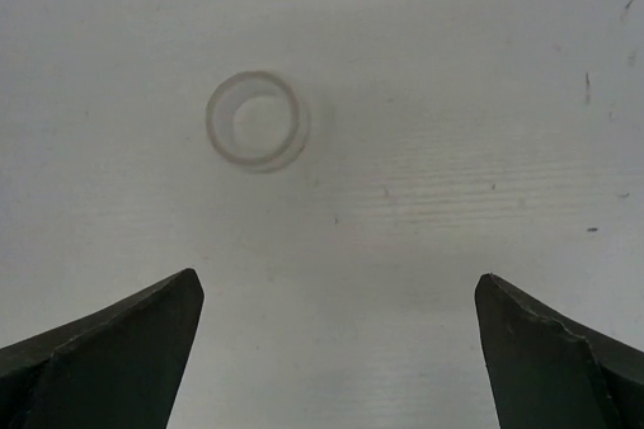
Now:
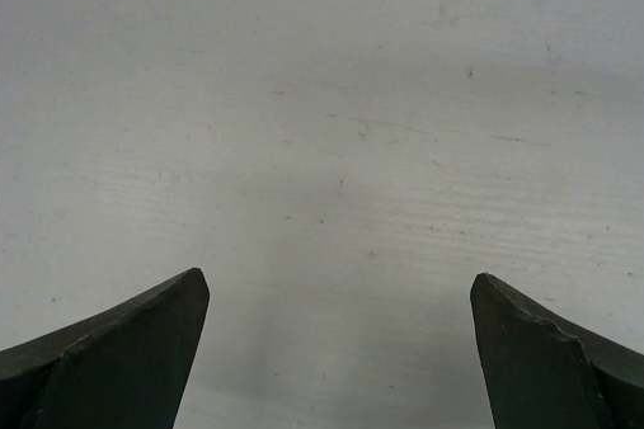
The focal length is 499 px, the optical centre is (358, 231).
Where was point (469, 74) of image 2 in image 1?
[335, 222]
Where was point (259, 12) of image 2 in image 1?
[175, 197]
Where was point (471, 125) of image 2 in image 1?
[345, 260]
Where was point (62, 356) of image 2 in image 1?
on the gripper
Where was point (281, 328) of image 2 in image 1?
[246, 428]
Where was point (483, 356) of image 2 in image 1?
on the gripper
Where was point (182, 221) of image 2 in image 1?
hidden
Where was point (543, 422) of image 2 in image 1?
on the gripper
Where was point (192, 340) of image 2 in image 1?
on the gripper
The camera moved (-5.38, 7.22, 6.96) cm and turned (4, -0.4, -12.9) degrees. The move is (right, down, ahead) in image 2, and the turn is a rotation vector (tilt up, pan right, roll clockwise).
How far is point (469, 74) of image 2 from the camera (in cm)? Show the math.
Same point in image 1: (335, 222)
Lens distortion: small
With the camera's turn undone = (335, 222) rotated by (-4, 0.4, 12.9) degrees = (337, 252)
Disparity in y = 252 − 74 = 178 px
Pixels from centre = 252 − 231 = 21 px
Depth = (focal length × move down − pixels from centre × move ahead) ÷ disparity = (499 × 7.22 − 21 × 6.96) ÷ 178 = (3602.78 − 146.16) ÷ 178 = 3456.62 ÷ 178 = 19.4 cm
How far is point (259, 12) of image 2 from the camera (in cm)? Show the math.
Same point in image 1: (175, 197)
Lens distortion: small
With the camera's turn undone = (175, 197) rotated by (-4, 0.4, 12.9) degrees = (188, 192)
Disparity in y = 192 − 12 = 180 px
Pixels from centre = 192 − 231 = -39 px
Depth = (focal length × move down − pixels from centre × move ahead) ÷ disparity = (499 × 7.22 − (-39) × 6.96) ÷ 180 = (3602.78 − (-271.44)) ÷ 180 = 3874.22 ÷ 180 = 21.5 cm
